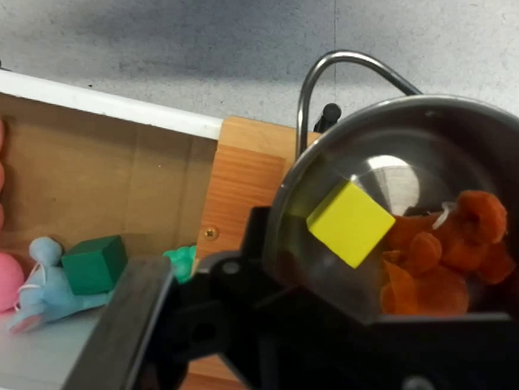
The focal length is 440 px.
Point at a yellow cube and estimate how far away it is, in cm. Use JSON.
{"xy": [349, 223], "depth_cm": 20.8}
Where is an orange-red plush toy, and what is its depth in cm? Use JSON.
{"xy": [445, 245], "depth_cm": 20.7}
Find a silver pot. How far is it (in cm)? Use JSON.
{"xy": [423, 146], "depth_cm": 20.9}
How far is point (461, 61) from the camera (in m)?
0.812
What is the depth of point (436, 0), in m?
0.802
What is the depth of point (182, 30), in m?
0.794
